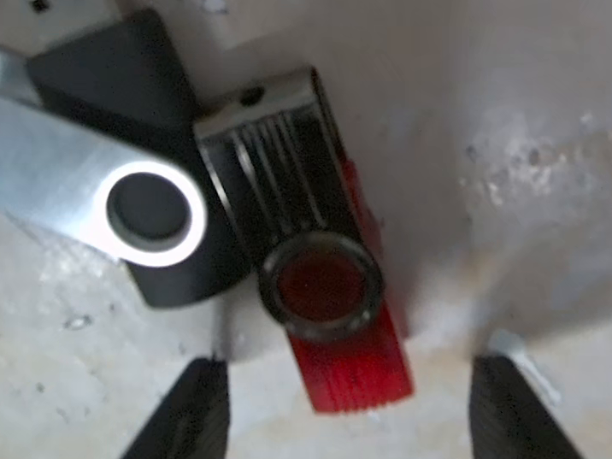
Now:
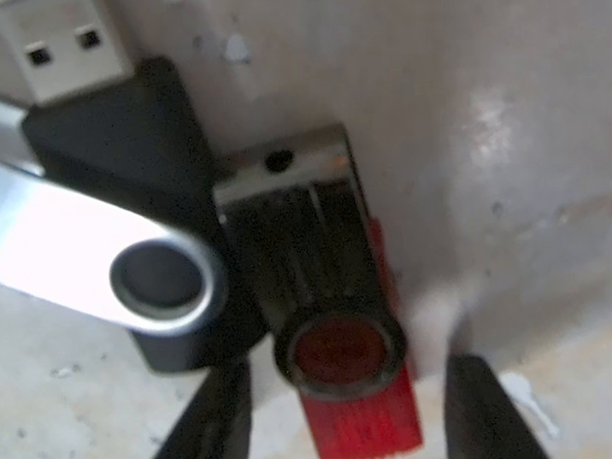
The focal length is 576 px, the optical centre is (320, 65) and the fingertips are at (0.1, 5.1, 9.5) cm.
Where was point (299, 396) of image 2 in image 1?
[287, 336]
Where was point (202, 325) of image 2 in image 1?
[190, 257]
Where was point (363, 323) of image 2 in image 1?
[341, 256]
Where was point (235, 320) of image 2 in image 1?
[220, 255]
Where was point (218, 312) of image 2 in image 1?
[204, 244]
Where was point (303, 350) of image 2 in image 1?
[286, 285]
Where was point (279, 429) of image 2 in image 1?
[277, 387]
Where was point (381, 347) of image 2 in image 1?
[360, 282]
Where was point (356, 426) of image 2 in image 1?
[344, 370]
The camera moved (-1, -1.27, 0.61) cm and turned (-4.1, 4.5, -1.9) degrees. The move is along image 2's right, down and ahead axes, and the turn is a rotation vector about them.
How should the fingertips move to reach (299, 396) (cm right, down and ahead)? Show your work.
Same point in image 1: (287, 336)
Lens distortion: small
With the camera's turn undone = (287, 336) rotated by (4.1, -4.5, 1.9) degrees = (235, 287)
Disparity in y = 287 − 396 = -109 px
Pixels from centre = 287 − 65 = 222 px
Depth = (focal length × move down − pixels from centre × move ahead) ÷ disparity = (576 × (-1.27) − 222 × 0.61) ÷ (-109) = (-731.52 − 135.42) ÷ (-109) = -866.94 ÷ (-109) = 8.0 cm
Right of the camera ≈ -0.3 cm
Down from the camera ≈ 4.3 cm
From the fingertips = (right, down, depth) − fingertips = (-0.3, 4.3, 8.0) − (0.1, 5.1, 9.5) = (-0.4, -0.8, -1.5) cm
Between the fingers? maybe
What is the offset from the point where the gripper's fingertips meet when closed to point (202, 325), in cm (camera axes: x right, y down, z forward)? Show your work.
Same point in image 1: (190, 257)
Lens distortion: small
With the camera's turn undone = (190, 257) rotated by (4.1, -4.5, 1.9) degrees = (139, 211)
Disparity in y = 211 − 325 = -114 px
Pixels from centre = 211 − 65 = 146 px
Depth = (focal length × move down − pixels from centre × move ahead) ÷ disparity = (576 × (-1.27) − 146 × 0.61) ÷ (-114) = (-731.52 − 89.06) ÷ (-114) = -820.58 ÷ (-114) = 7.2 cm
Right of the camera ≈ -1.5 cm
Down from the camera ≈ 3.0 cm
From the fingertips = (right, down, depth) − fingertips = (-1.5, 3.0, 7.2) − (0.1, 5.1, 9.5) = (-1.6, -2.1, -2.3) cm
Between the fingers? no
